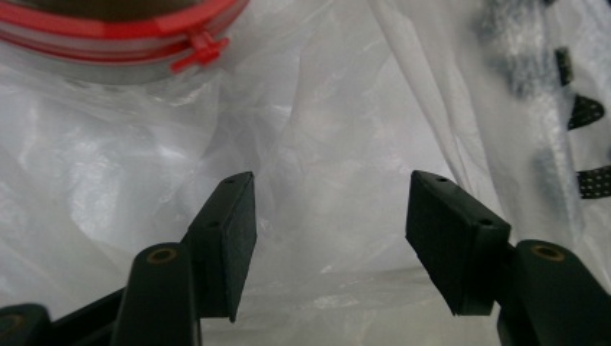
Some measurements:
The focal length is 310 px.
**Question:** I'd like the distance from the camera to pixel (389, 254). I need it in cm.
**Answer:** Estimated at 16.6 centimeters.

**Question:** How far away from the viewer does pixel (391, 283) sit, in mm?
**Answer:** Estimated at 169 millimeters.

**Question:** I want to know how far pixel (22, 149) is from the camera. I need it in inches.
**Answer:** 3.7 inches.

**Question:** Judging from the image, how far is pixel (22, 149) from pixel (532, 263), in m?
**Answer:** Roughly 0.136 meters in a straight line.

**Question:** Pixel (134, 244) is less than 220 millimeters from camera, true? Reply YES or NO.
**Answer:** YES.

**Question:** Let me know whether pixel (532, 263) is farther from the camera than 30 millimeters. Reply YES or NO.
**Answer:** YES.

